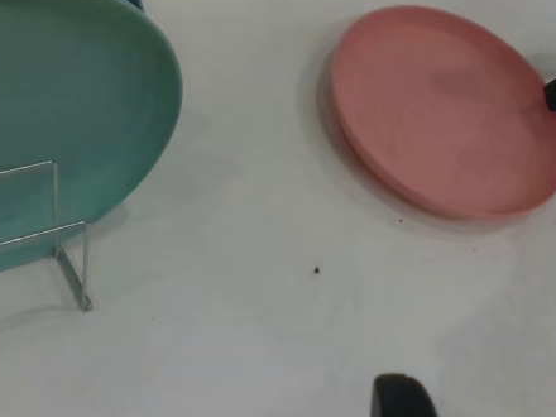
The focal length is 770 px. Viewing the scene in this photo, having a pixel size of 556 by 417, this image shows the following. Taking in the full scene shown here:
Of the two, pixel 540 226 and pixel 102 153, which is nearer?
pixel 102 153

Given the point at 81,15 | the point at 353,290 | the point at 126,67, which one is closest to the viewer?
the point at 81,15

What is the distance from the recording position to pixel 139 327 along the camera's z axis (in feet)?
1.442

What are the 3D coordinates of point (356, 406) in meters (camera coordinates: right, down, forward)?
(0.047, 0.118, 0.458)

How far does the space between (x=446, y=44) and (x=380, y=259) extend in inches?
9.03

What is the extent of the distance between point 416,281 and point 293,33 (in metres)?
0.222

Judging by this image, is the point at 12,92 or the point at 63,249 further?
the point at 63,249

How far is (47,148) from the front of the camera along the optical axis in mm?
399

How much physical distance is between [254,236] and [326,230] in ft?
0.175

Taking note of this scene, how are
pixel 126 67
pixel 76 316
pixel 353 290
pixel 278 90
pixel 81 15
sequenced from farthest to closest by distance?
1. pixel 278 90
2. pixel 353 290
3. pixel 76 316
4. pixel 126 67
5. pixel 81 15

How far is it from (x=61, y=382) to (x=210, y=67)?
260 mm

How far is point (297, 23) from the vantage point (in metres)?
0.623

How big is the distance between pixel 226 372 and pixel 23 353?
11.3cm

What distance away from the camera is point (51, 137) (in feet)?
1.291

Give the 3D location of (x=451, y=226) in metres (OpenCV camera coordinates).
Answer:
(0.125, 0.013, 0.563)

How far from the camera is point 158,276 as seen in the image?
1.514ft

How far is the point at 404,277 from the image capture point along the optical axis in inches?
20.64

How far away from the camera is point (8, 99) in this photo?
35.9cm

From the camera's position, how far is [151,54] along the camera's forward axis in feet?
1.219

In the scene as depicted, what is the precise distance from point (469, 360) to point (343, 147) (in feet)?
0.576

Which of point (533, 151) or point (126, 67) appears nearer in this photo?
point (126, 67)

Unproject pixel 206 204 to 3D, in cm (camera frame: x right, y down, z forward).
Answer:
(-4.6, -0.3, 50.2)

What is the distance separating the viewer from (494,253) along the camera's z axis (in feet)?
1.849
